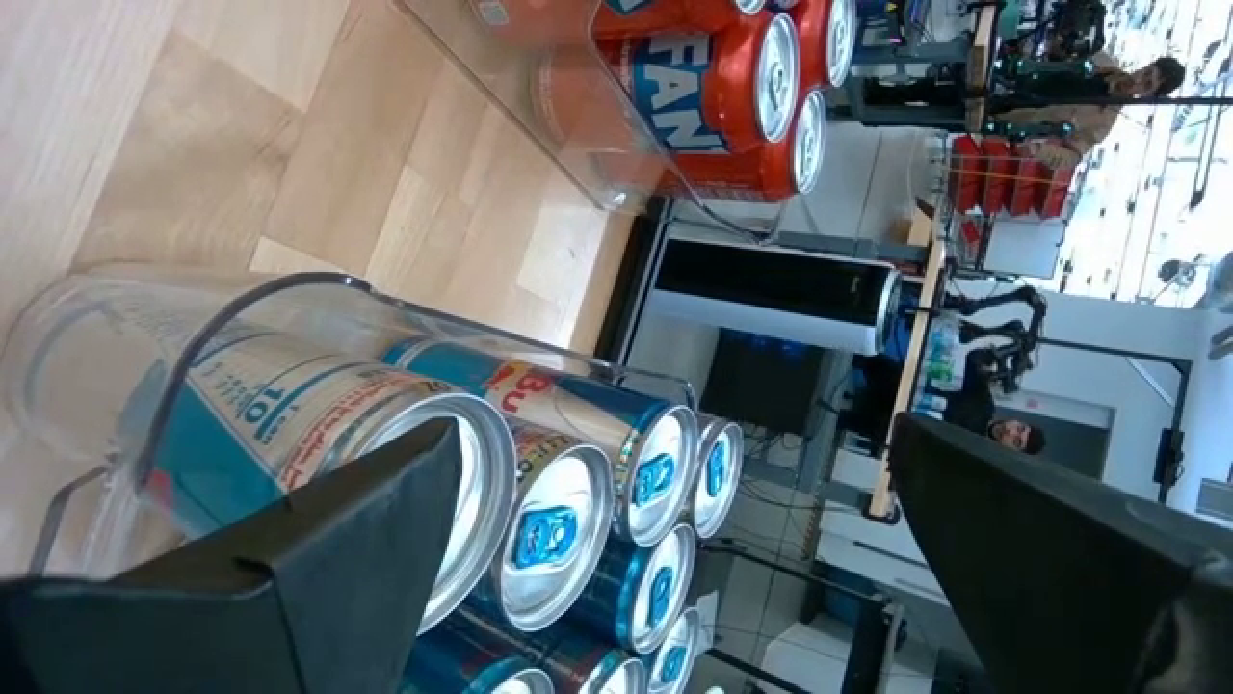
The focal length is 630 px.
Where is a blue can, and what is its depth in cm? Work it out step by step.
Pixel: (630, 604)
Edge pixels: (610, 636), (662, 540)
Size in the image = √((662 - 610)² + (636 - 540)²) = 109 px
Actual size ≈ 4.0 cm
Depth = focal length × actual size / size in the image = 630 × 4.0 / 109 = 23.1 cm
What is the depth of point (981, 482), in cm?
8.4
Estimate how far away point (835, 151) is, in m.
3.539
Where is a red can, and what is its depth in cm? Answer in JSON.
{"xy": [819, 76], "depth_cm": 33.7}
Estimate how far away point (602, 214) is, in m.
0.413
